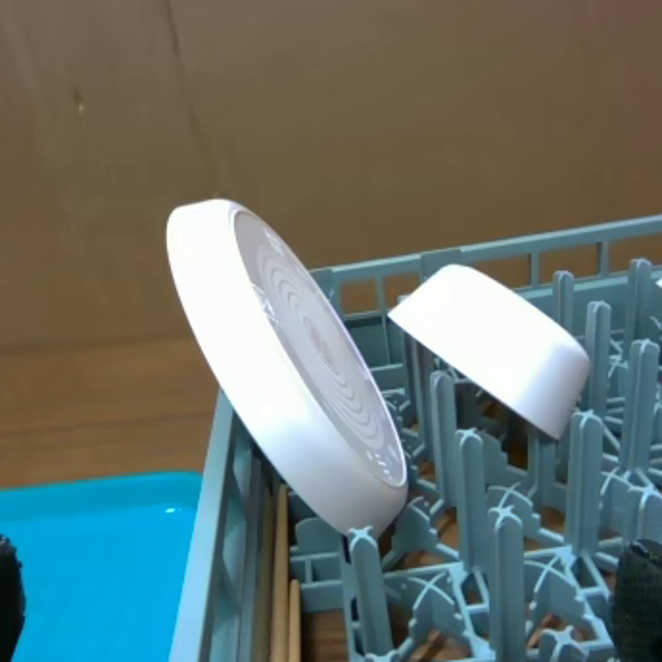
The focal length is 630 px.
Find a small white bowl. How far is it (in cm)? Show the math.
Position in the image: (463, 315)
Opposite edges: (422, 284), (578, 399)
Size in the image = √((578 - 422)² + (399 - 284)²) = 194 px
Actual size ≈ 10.0 cm
Distance from the camera = focal length · actual size / size in the image = 630 · 10.0 / 194 = 32.5 cm
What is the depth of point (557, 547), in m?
0.30
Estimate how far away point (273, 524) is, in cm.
32.6
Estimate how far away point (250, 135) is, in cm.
55.7
